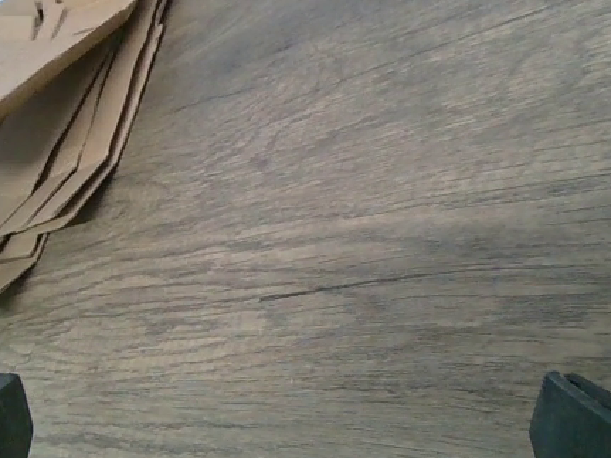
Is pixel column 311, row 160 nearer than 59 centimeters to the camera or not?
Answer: yes
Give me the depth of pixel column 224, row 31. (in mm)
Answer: 369
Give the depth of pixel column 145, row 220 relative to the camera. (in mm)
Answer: 322
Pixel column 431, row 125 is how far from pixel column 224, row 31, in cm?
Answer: 19.6
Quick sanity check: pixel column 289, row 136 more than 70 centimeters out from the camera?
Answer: no
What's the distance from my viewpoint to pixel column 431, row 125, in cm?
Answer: 23.2
